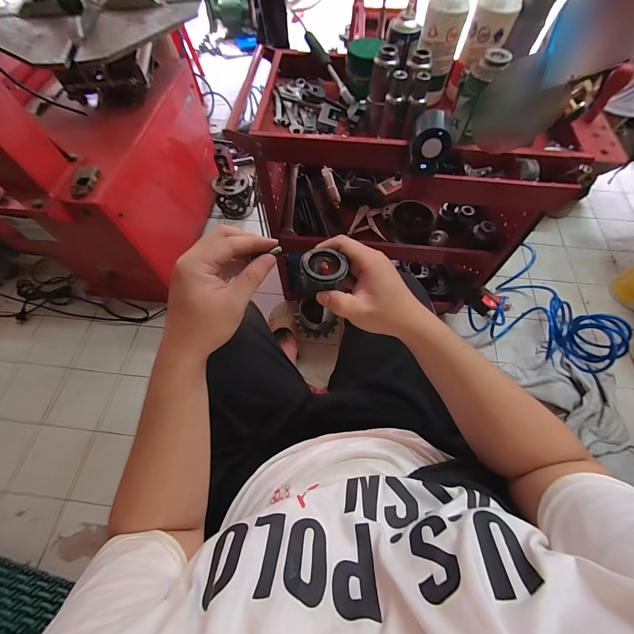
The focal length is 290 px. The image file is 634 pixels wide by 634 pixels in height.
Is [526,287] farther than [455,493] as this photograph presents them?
Yes

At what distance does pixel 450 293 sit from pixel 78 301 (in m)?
1.584

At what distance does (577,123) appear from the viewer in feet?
2.083

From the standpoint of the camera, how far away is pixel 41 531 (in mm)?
899

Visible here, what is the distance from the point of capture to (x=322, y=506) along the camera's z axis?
11.01 inches

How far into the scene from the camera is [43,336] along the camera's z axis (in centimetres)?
122.5

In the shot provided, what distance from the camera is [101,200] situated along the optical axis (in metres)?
0.808

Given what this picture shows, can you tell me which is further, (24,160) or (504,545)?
(24,160)

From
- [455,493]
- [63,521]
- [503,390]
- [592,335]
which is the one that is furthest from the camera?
[592,335]

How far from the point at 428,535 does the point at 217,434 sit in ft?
1.031

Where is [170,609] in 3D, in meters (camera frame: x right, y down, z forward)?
(-0.098, 0.195, 0.196)

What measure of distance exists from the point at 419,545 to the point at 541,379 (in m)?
1.084

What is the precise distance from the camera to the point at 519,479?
1.069 ft

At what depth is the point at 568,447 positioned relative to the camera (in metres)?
0.319

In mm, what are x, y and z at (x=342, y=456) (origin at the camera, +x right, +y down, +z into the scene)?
(31, 169, 355)

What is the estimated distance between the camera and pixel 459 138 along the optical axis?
57.4 cm

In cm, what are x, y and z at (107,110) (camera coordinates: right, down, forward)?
(-74.1, -72.9, 103.8)

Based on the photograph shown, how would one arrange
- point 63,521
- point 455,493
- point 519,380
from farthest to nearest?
point 519,380, point 63,521, point 455,493

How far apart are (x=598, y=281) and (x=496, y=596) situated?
5.426 feet

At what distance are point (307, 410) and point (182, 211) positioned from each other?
139.8 centimetres

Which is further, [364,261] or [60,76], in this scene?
[60,76]

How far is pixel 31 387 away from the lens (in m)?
1.112

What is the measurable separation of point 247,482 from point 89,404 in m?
0.954
